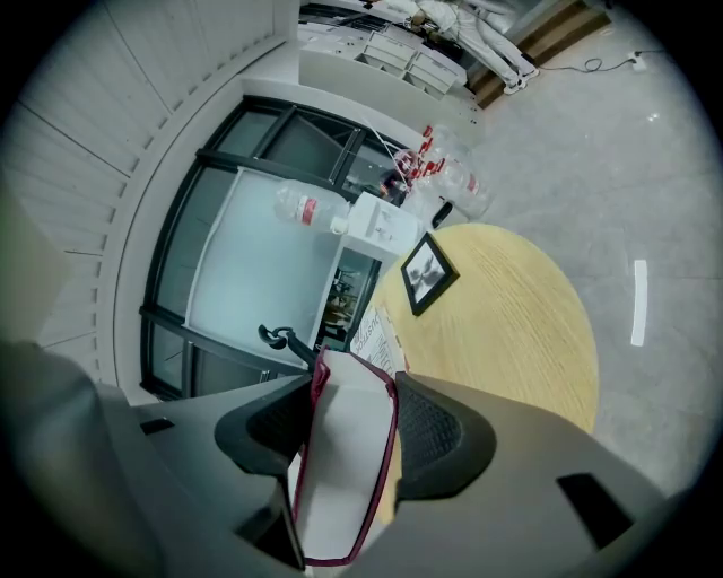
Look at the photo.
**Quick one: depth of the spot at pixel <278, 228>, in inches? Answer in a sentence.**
The z-distance from the camera to the spot at pixel <278, 228> is 56.0 in.

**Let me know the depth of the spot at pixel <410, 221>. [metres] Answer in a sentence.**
In this image, the depth of the spot at pixel <410, 221> is roughly 1.012 m.

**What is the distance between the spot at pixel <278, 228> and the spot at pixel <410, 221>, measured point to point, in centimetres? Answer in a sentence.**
In the real scene, the spot at pixel <278, 228> and the spot at pixel <410, 221> are separated by 113.5 cm, point to point.

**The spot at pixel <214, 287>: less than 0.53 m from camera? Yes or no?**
no

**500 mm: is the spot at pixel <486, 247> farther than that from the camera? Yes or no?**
no

